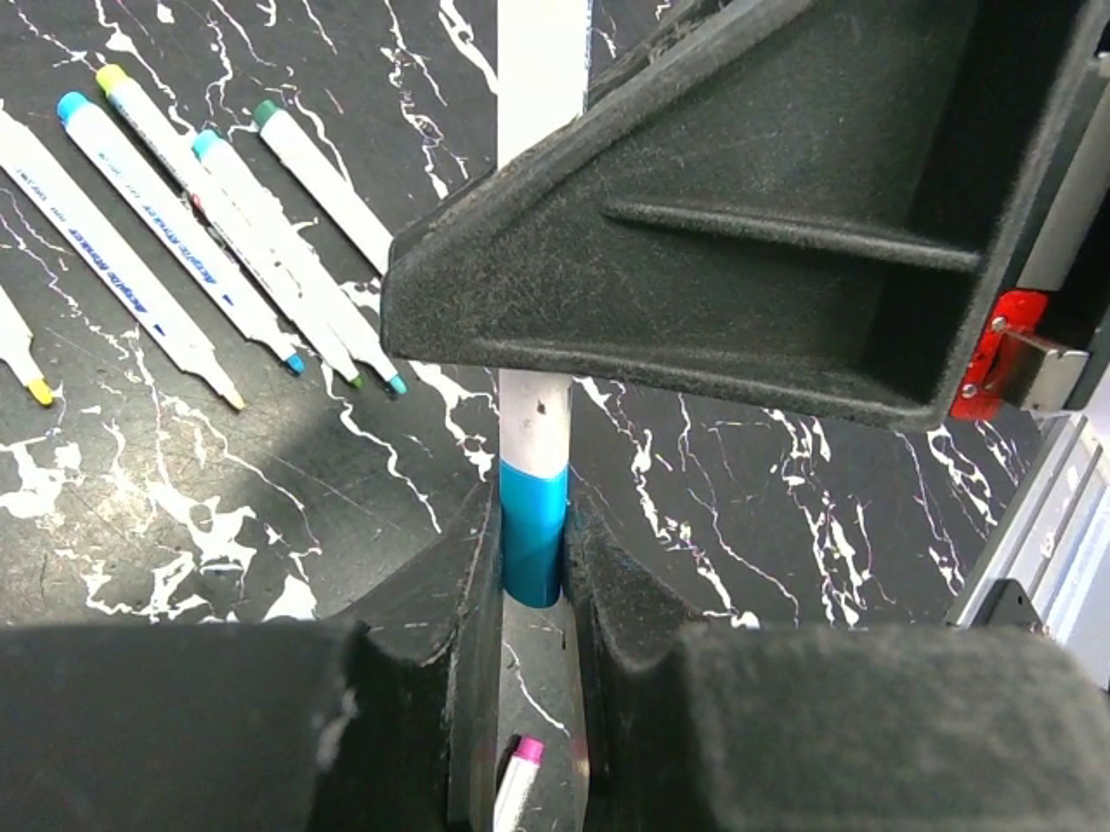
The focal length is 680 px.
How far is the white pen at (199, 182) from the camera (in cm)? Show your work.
Physical size ≈ 13.2 cm
Endpoints: (104, 66), (361, 379)
Size in the image = √((361 − 104)² + (379 − 66)²) = 405 px
Distance from the camera = focal length × physical size / size in the image = 680 × 13.2 / 405 = 22.2 cm
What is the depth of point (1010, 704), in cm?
3.1
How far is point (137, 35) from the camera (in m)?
0.24
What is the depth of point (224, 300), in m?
0.23
